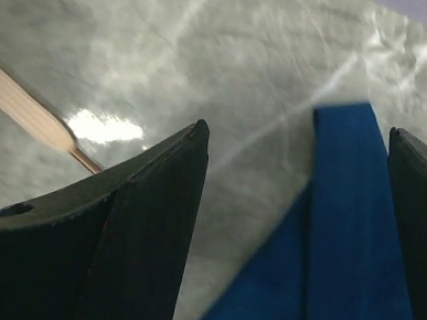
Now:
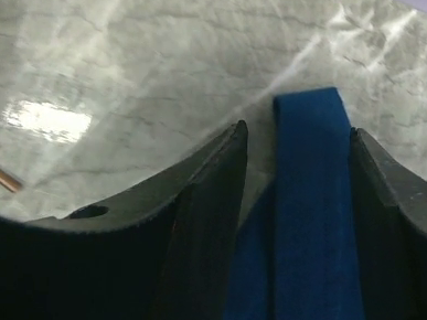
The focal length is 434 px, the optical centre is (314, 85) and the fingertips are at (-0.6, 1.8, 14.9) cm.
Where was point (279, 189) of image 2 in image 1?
[315, 190]
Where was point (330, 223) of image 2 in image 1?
[360, 223]
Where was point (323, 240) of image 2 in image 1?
[354, 238]
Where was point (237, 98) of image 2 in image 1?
[282, 108]
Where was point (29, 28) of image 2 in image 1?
[116, 42]
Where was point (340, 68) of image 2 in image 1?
[374, 86]
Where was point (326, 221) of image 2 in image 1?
[356, 221]
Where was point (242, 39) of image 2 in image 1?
[288, 57]
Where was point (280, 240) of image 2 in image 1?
[316, 235]
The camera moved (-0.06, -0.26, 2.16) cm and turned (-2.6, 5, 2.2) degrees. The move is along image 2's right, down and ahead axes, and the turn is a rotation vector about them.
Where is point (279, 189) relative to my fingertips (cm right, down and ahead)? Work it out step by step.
In image 1: (315, 190)
Lens distortion: small
Without the rotation = (315, 190) rotated by (2.6, -5, -2.2) degrees = (281, 170)
Disparity in y = 170 - 189 = -19 px
Pixels from centre = 170 - 85 = 85 px
Depth = (focal length * move down - pixels from centre * move ahead) / disparity = (434 * (-0.26) - 85 * 2.16) / (-19) = (-112.84 - 183.6) / (-19) = -296.44 / (-19) = 15.6 cm
Right of the camera = (x - centre x) * depth / focal length = (279 - 314) * 15.6 / 434 = -1.3 cm
Down from the camera = (y - centre y) * depth / focal length = (189 - 85) * 15.6 / 434 = 3.7 cm
From the fingertips = (right, down, depth) - fingertips = (-1.3, 3.7, 15.6) - (-0.6, 1.8, 14.9) = (-0.7, 1.9, 0.7) cm
Would the fingertips close on that exact spot? maybe
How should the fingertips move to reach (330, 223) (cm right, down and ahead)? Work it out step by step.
In image 1: (360, 223)
Lens distortion: small
Without the rotation = (360, 223) rotated by (2.6, -5, -2.2) degrees = (326, 200)
Disparity in y = 200 - 223 = -23 px
Pixels from centre = 200 - 85 = 115 px
Depth = (focal length * move down - pixels from centre * move ahead) / disparity = (434 * (-0.26) - 115 * 2.16) / (-23) = (-112.84 - 248.4) / (-23) = -361.24 / (-23) = 15.7 cm
Right of the camera = (x - centre x) * depth / focal length = (330 - 314) * 15.7 / 434 = 0.6 cm
Down from the camera = (y - centre y) * depth / focal length = (223 - 85) * 15.7 / 434 = 5.0 cm
From the fingertips = (right, down, depth) - fingertips = (0.6, 5.0, 15.7) - (-0.6, 1.8, 14.9) = (1.2, 3.2, 0.8) cm
Would the fingertips close on that exact spot? no
